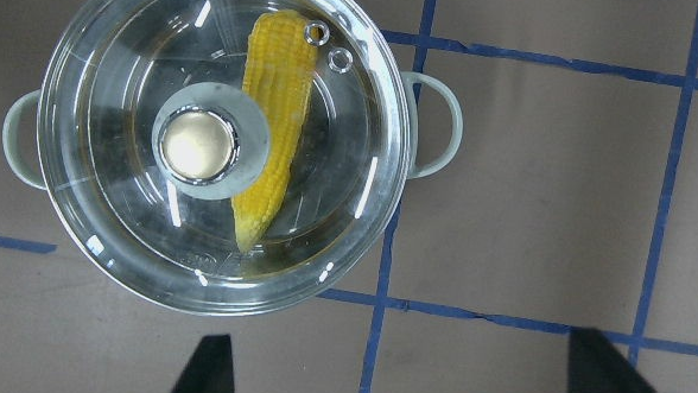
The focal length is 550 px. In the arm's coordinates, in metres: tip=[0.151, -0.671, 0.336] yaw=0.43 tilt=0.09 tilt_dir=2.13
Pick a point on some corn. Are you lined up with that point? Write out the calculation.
Corn: at (280, 61)
Going straight down, the gripper lands at: (379, 224)
Gap right in the image: about -0.067 m
Gap up in the image: about 0.113 m
Image right, in the arm's axes = (cos(yaw), sin(yaw)) = (cos(0.43), sin(0.43)) = (0.909, 0.417)
Image up, in the arm's axes = (-sin(yaw), cos(yaw)) = (-0.417, 0.909)
Move = gap right * image right + gap up * image up = -0.067 * (0.909, 0.417) + 0.113 * (-0.417, 0.909) = (-0.108, 0.075) m
Target = tip + move = (0.151, -0.671) + (-0.108, 0.075) = (0.043, -0.596) m
Length of the move = sqrt((-0.108)^2 + 0.075^2) = 0.131 m
Lined up (within 0.02 m)? 0.131 >= 0.02, so no
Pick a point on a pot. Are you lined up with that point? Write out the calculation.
Pot: at (159, 138)
Going straight down, the gripper lands at: (379, 224)
Gap right in the image: about -0.122 m
Gap up in the image: about 0.061 m
Image right, in the arm's axes = (cos(yaw), sin(yaw)) = (cos(0.43), sin(0.43)) = (0.909, 0.417)
Image up, in the arm's axes = (-sin(yaw), cos(yaw)) = (-0.417, 0.909)
Move = gap right * image right + gap up * image up = -0.122 * (0.909, 0.417) + 0.061 * (-0.417, 0.909) = (-0.136, 0.005) m
Target = tip + move = (0.151, -0.671) + (-0.136, 0.005) = (0.015, -0.666) m
Length of the move = sqrt((-0.136)^2 + 0.005^2) = 0.136 m
Lined up (within 0.02 m)? 0.136 >= 0.02, so no
